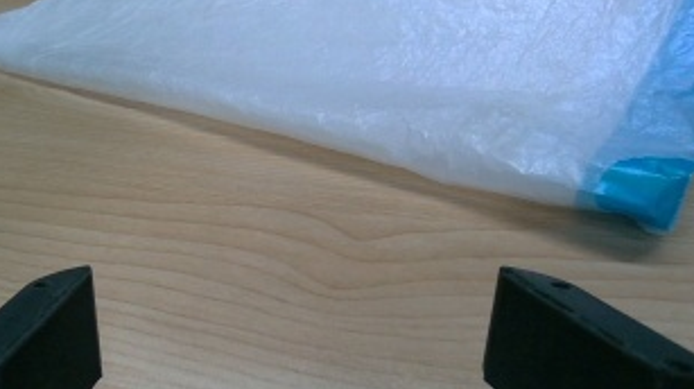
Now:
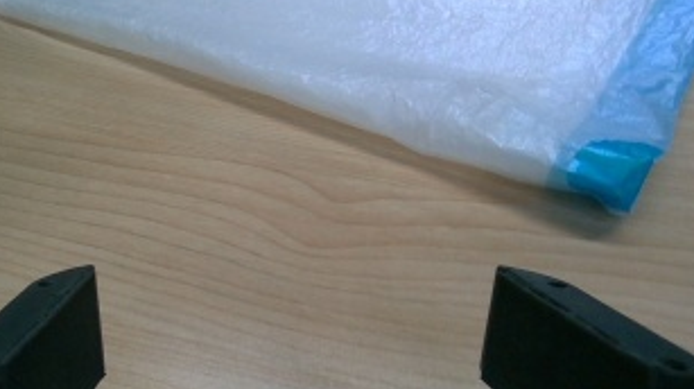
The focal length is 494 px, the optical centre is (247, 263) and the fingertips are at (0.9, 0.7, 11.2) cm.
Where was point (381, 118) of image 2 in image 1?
[398, 151]
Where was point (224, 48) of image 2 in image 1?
[240, 93]
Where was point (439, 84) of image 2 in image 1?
[454, 112]
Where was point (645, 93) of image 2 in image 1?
[679, 98]
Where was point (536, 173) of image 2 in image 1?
[563, 196]
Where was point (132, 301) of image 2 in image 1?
[162, 356]
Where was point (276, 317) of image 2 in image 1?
[303, 365]
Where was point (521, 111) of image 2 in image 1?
[541, 133]
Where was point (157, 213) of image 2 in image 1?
[183, 264]
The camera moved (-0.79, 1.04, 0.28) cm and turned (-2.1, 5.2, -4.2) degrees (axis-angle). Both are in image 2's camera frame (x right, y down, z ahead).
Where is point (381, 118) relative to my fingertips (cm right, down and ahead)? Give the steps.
Match in image 1: (398, 151)
Lens distortion: small
Without the rotation = (398, 151) rotated by (2.1, -5.2, 4.2) degrees = (360, 144)
Shift in y = 144 - 118 = 26 px
Pixels from centre = 144 - 263 = -119 px
Depth = (focal length * move down - pixels from centre * move ahead) / shift = (494 * 1.04 - (-119) * 0.28) / 26 = (513.76 - (-33.32)) / 26 = 547.08 / 26 = 21.0 cm
Right of the camera = (x - centre x) * depth / focal length = (381 - 247) * 21.0 / 494 = 5.7 cm
Down from the camera = (y - centre y) * depth / focal length = (118 - 263) * 21.0 / 494 = -6.2 cm
From the fingertips = (right, down, depth) - fingertips = (5.7, -6.2, 21.0) - (0.9, 0.7, 11.2) = (4.8, -6.9, 9.8) cm
Between the fingers? no
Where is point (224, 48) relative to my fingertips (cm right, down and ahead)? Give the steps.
Match in image 1: (240, 93)
Lens distortion: small
Without the rotation = (240, 93) rotated by (2.1, -5.2, 4.2) degrees = (208, 70)
Shift in y = 70 - 48 = 22 px
Pixels from centre = 70 - 263 = -193 px
Depth = (focal length * move down - pixels from centre * move ahead) / shift = (494 * 1.04 - (-193) * 0.28) / 22 = (513.76 - (-54.04)) / 22 = 567.8 / 22 = 25.8 cm
Right of the camera = (x - centre x) * depth / focal length = (224 - 247) * 25.8 / 494 = -1.2 cm
Down from the camera = (y - centre y) * depth / focal length = (48 - 263) * 25.8 / 494 = -11.2 cm
From the fingertips = (right, down, depth) - fingertips = (-1.2, -11.2, 25.8) - (0.9, 0.7, 11.2) = (-2.1, -11.9, 14.6) cm
Between the fingers? no
